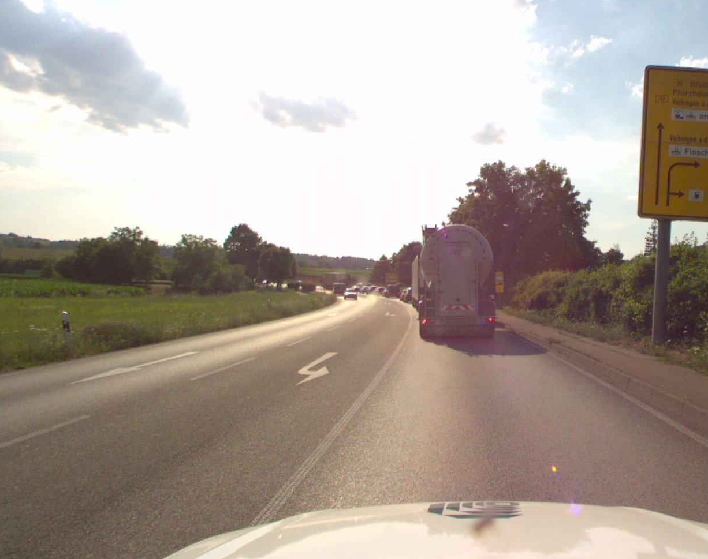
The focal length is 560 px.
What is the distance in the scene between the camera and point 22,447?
20.4ft

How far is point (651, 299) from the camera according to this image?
1344 cm

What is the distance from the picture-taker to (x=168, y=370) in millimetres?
11791

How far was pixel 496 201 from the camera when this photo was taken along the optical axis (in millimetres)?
45878

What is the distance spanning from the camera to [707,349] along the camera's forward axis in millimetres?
10301

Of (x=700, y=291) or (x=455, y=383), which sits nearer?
(x=455, y=383)

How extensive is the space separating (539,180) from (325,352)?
3485cm

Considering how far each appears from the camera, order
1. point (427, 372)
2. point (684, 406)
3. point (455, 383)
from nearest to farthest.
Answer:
point (684, 406)
point (455, 383)
point (427, 372)

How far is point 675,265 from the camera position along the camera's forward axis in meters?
13.9

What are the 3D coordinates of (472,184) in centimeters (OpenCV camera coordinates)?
(1087, -839, 4920)

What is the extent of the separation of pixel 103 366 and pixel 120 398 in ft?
14.1

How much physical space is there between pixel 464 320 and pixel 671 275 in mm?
6531

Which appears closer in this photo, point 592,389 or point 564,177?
point 592,389

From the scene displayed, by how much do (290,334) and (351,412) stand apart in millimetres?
13738

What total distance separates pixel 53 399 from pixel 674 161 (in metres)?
12.7

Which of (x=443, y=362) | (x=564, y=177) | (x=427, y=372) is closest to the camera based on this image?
(x=427, y=372)

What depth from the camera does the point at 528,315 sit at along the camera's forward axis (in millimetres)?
26803

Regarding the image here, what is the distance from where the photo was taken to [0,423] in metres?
7.50

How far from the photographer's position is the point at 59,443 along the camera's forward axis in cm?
639

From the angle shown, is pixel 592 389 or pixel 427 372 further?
pixel 427 372

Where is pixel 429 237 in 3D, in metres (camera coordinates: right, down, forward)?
(3.04, -1.55, 21.17)

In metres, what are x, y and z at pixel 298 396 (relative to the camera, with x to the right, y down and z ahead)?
(-0.71, 1.70, 8.50)

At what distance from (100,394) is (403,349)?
7460mm
